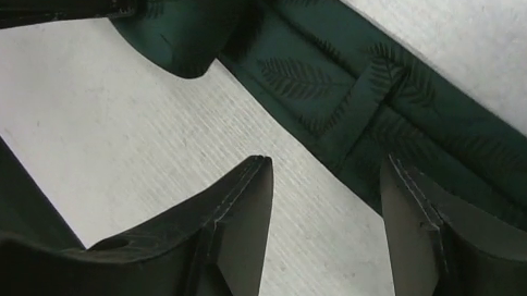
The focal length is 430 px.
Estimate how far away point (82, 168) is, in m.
0.280
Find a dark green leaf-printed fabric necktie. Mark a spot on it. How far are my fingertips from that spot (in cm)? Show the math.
Where the fingertips would meet: pixel (318, 160), depth: about 14.9 cm
Dark green leaf-printed fabric necktie: pixel (342, 86), depth: about 18.5 cm
Ahead = object depth - fingertip depth = 18.5 - 14.9 = 3.6 cm
Right of the fingertips: about 1.0 cm
Down from the fingertips: about -2.7 cm
Total distance = sqrt(ahead^2 + right^2 + down^2) = sqrt(3.6^2 + 1.0^2 + (-2.7)^2) = 4.6 cm
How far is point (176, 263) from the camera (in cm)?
6.1
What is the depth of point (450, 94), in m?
0.171
